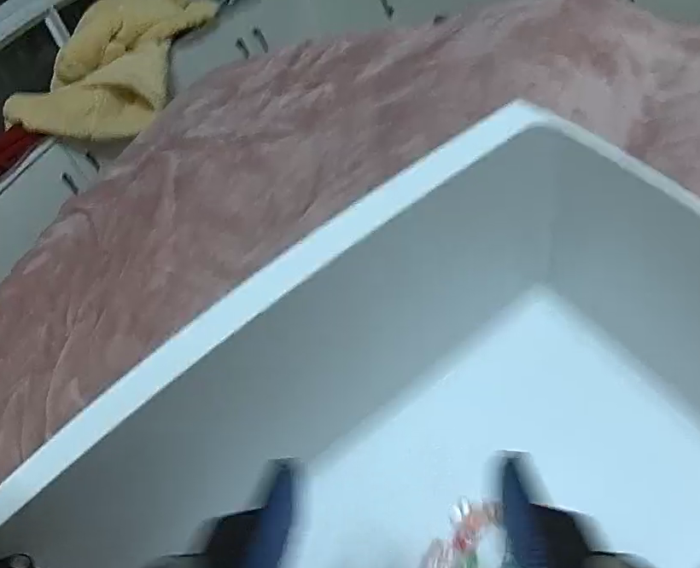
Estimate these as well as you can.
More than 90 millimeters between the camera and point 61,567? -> Yes.
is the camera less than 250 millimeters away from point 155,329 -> No.
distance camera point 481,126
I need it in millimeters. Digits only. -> 182
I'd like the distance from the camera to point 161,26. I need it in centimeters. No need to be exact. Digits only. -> 131
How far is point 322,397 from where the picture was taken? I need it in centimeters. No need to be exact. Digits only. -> 20
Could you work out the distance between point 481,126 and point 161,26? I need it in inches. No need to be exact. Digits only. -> 57
